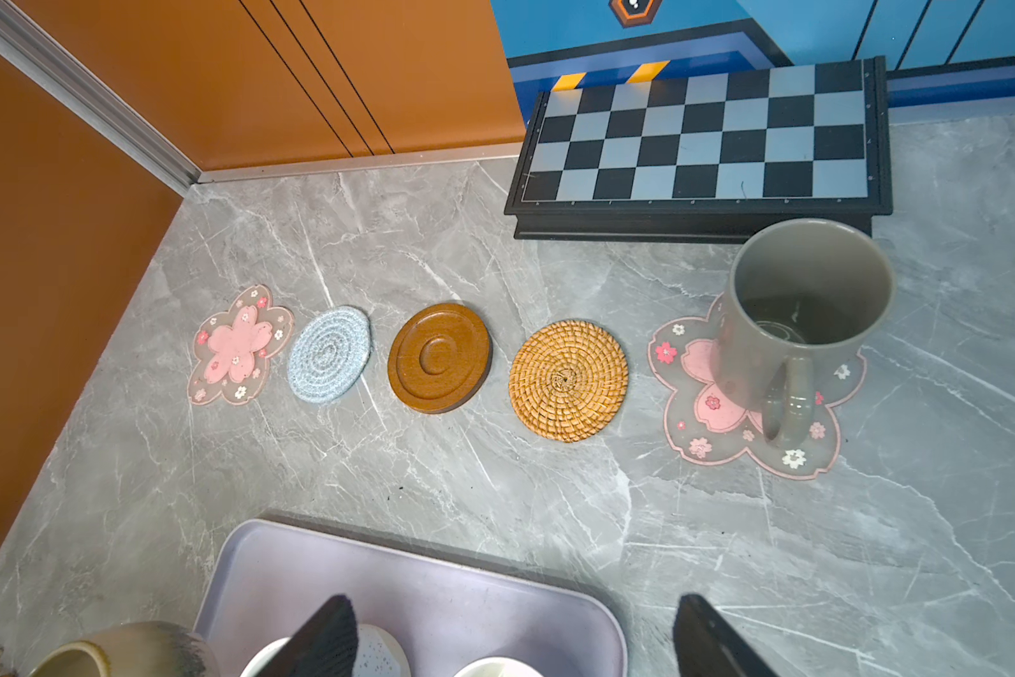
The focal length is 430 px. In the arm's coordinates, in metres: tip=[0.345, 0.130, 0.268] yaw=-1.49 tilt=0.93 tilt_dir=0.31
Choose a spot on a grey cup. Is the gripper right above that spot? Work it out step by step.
Grey cup: at (804, 311)
Spot straight below the gripper: (612, 588)
Gap right in the picture ≈ 0.157 m
Gap up in the picture ≈ 0.168 m
Picture right, in the arm's axes = (cos(yaw), sin(yaw)) = (cos(-1.49), sin(-1.49)) = (0.081, -0.997)
Picture up, in the arm's axes = (-sin(yaw), cos(yaw)) = (0.997, 0.081)
Move = gap right * picture right + gap up * picture up = 0.157 * (0.081, -0.997) + 0.168 * (0.997, 0.081) = (0.180, -0.143) m
New position = tip + move = (0.345, 0.130) + (0.180, -0.143) = (0.525, -0.013) m
Length of the move = sqrt(0.180^2 + (-0.143)^2) = 0.230 m
Lined up (within 0.02 m)? 0.230 >= 0.02, so no
